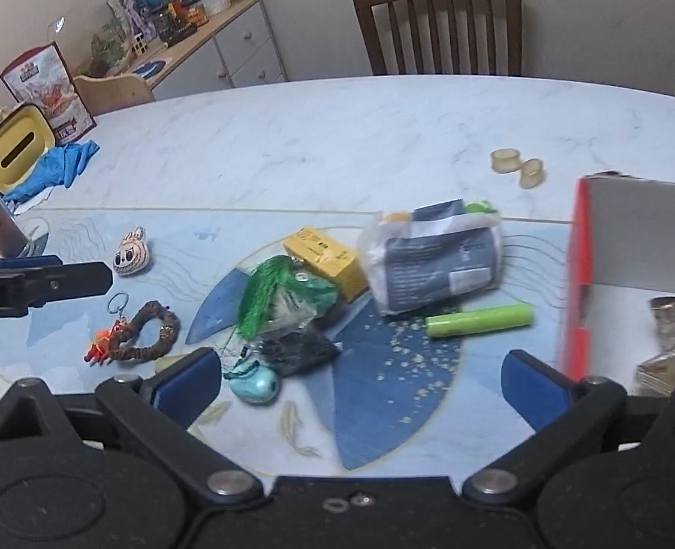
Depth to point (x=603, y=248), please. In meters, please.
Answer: It's 0.294 m away.
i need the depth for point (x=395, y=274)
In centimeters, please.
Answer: Somewhere near 33.5 cm.
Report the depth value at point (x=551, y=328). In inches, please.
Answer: 12.4 in from the camera.
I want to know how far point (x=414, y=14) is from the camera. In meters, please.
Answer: Estimated at 1.066 m.
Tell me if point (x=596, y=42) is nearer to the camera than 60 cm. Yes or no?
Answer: no
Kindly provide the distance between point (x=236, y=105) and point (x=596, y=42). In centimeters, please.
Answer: Best guess: 103.0 cm.
